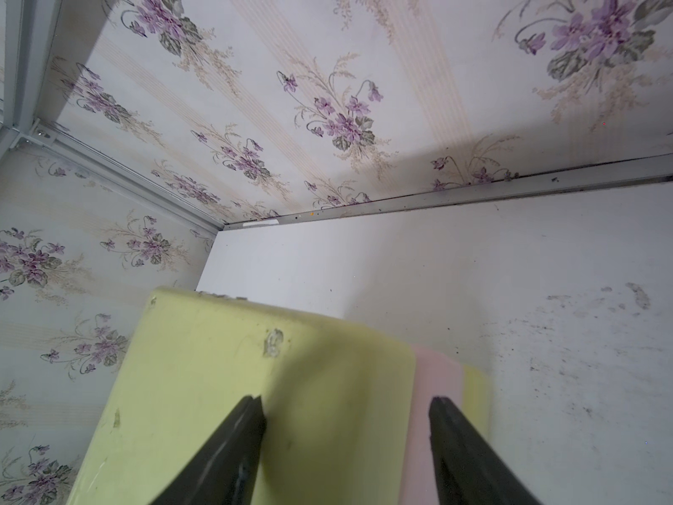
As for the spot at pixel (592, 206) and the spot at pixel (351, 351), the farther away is the spot at pixel (592, 206).
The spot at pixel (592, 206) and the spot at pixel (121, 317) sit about 81 centimeters from each other.
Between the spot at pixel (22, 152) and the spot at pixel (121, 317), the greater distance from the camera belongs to the spot at pixel (121, 317).
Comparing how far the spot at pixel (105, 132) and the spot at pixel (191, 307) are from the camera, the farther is the spot at pixel (105, 132).
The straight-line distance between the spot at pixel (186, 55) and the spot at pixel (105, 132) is 30 centimeters.
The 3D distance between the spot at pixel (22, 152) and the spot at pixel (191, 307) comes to 63 centimeters.
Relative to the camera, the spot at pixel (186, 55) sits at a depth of 31 centimeters.
